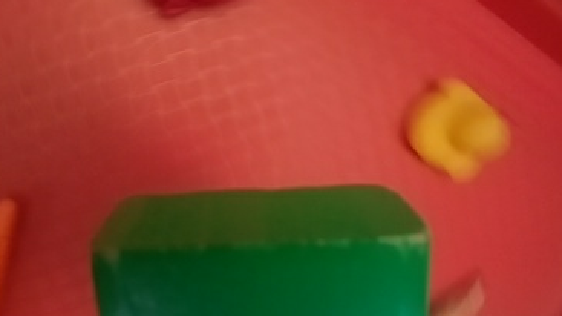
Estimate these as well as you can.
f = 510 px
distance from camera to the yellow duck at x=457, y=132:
19 centimetres.
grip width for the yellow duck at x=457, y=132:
3 centimetres.
